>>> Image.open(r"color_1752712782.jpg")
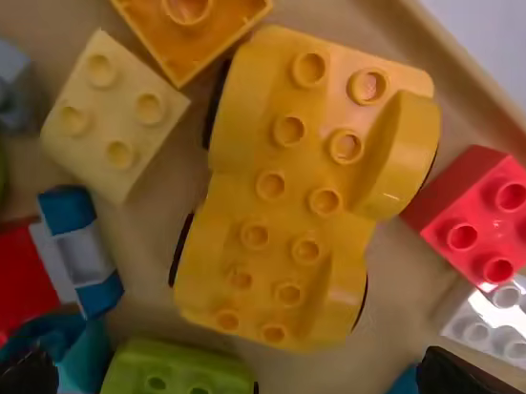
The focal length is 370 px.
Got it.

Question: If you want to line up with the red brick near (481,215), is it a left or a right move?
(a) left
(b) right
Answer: b

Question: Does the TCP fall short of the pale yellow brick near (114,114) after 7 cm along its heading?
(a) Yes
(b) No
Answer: b

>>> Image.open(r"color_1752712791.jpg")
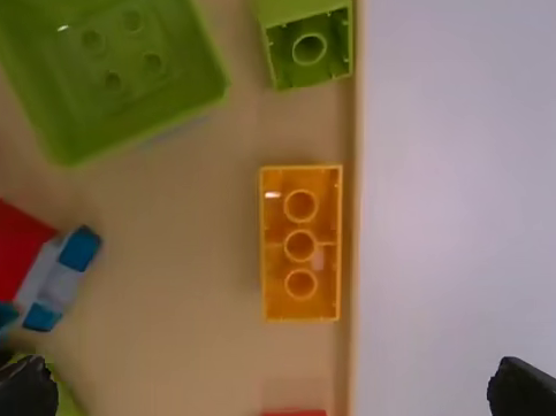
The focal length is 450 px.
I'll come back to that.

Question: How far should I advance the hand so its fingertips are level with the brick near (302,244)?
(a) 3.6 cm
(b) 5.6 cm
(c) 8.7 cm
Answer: c

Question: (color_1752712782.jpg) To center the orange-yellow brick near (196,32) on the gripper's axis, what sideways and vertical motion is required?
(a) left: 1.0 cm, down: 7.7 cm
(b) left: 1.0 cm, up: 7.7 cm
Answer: b

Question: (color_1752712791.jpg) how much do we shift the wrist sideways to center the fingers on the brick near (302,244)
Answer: Right: 1.4 cm

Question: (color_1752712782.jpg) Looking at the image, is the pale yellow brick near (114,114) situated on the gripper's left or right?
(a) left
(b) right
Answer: a

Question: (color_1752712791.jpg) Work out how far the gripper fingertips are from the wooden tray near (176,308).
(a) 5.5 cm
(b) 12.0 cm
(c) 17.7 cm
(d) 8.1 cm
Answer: b

